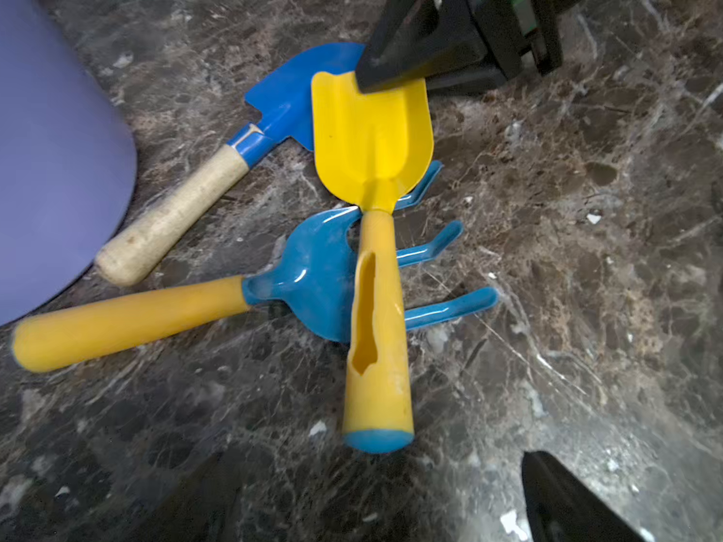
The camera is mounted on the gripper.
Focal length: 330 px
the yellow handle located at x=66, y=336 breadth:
22 mm
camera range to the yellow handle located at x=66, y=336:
144 mm
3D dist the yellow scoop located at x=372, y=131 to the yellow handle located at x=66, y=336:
178 mm
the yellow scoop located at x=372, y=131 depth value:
193 mm
